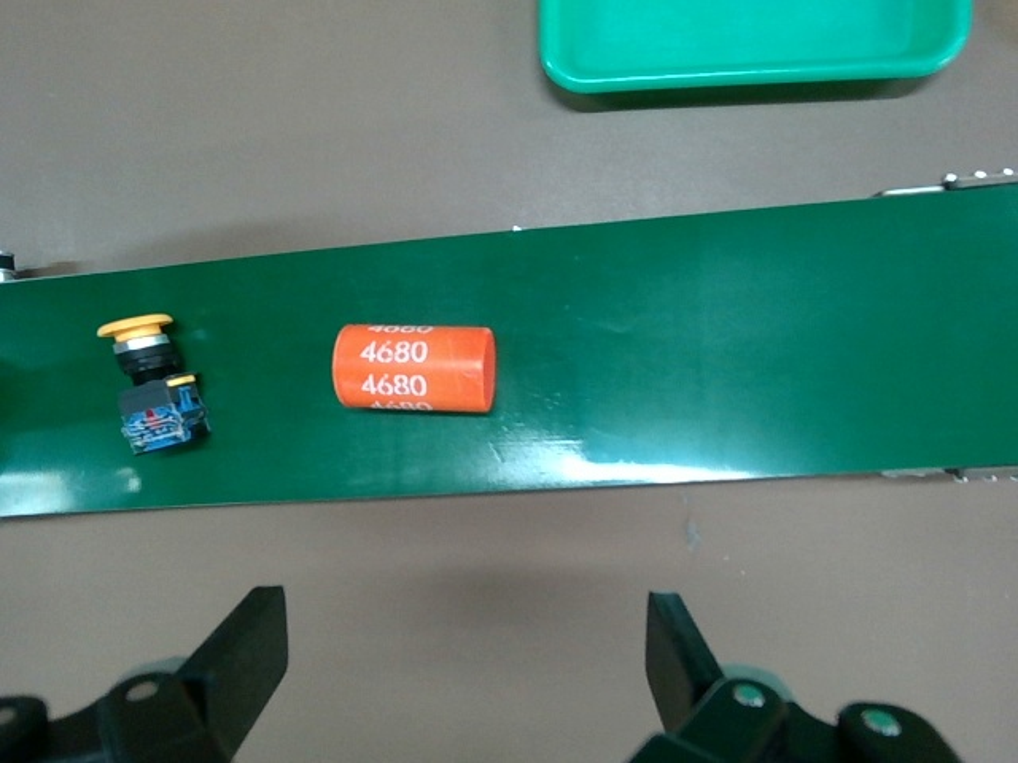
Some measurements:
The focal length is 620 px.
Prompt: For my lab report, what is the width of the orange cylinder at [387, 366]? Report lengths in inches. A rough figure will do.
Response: 2 in.

